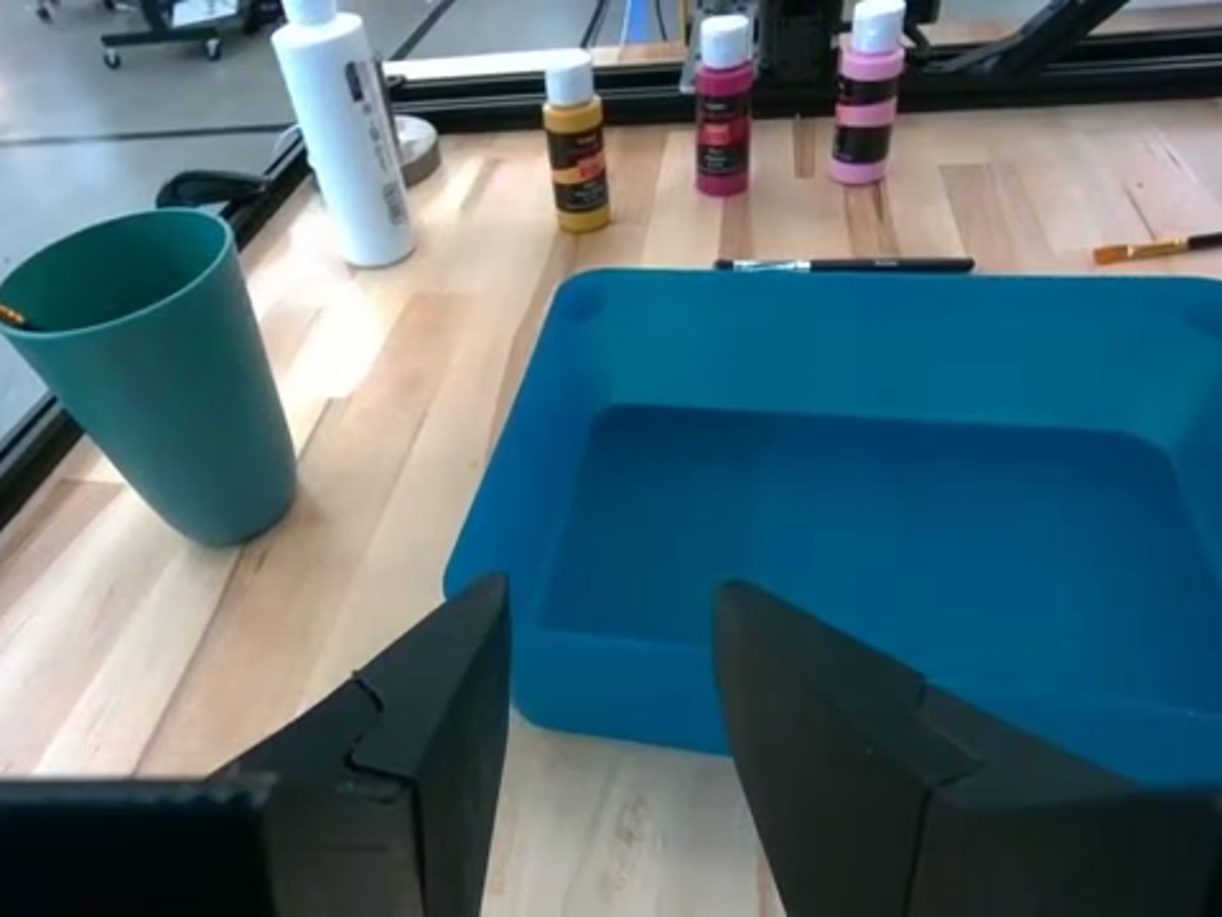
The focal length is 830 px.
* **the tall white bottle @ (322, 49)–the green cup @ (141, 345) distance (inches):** 9.0
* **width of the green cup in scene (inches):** 2.9
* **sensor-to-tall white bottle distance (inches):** 16.8
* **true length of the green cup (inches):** 5.2
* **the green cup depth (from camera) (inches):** 11.0
